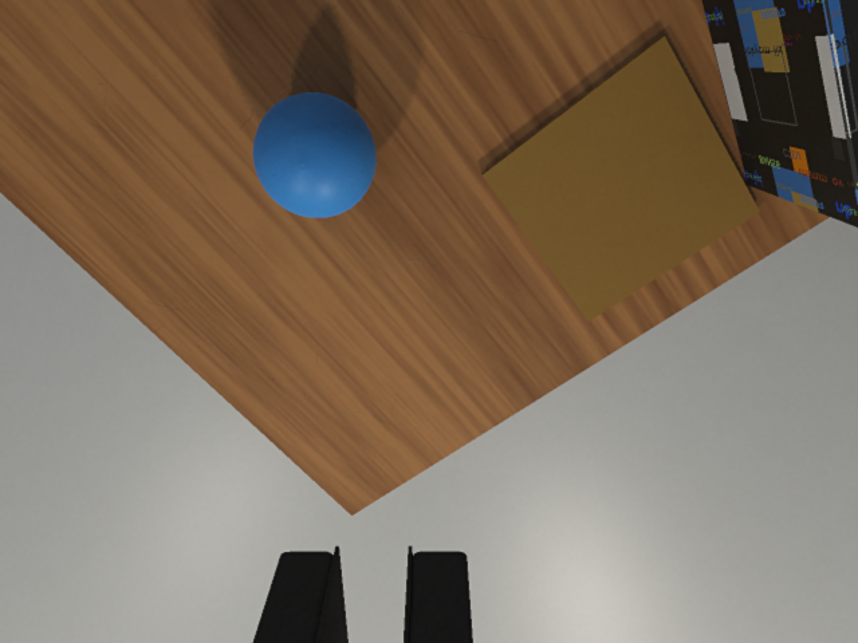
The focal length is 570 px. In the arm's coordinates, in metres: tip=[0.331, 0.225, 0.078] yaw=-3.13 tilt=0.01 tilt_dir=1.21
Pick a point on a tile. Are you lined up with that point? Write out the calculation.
Tile: at (624, 182)
Going straight down, the gripper lands at: (412, 274)
Offset right in the image: about 0.083 m
Offset up in the image: about 0.039 m
Image right, in the arm's axes = (cos(yaw), sin(yaw)) = (cos(-3.13), sin(-3.13)) = (-1.000, -0.012)
Image up, in the arm's axes = (-sin(yaw), cos(yaw)) = (0.012, -1.000)
Move = offset right * image right + offset up * image up = 0.083 * (-1.000, -0.012) + 0.039 * (0.012, -1.000) = (-0.083, -0.040) m
New position = tip + move = (0.331, 0.225) + (-0.083, -0.040) = (0.248, 0.185) m
Distance to move = sqrt((-0.083)^2 + (-0.040)^2) = 0.092 m
Lined up (within 0.02 m)? 0.092 >= 0.02, so no
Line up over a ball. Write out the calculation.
Ball: at (314, 154)
Going straight down, the gripper lands at: (412, 274)
Offset right in the image: about -0.029 m
Offset up in the image: about 0.055 m
Image right, in the arm's axes = (cos(yaw), sin(yaw)) = (cos(-3.13), sin(-3.13)) = (-1.000, -0.012)
Image up, in the arm's axes = (-sin(yaw), cos(yaw)) = (0.012, -1.000)
Move = offset right * image right + offset up * image up = -0.029 * (-1.000, -0.012) + 0.055 * (0.012, -1.000) = (0.030, -0.055) m
New position = tip + move = (0.331, 0.225) + (0.030, -0.055) = (0.361, 0.170) m
Distance to move = sqrt(0.030^2 + (-0.055)^2) = 0.063 m
Lined up already (within 0.02 m)? 0.063 >= 0.02, so no
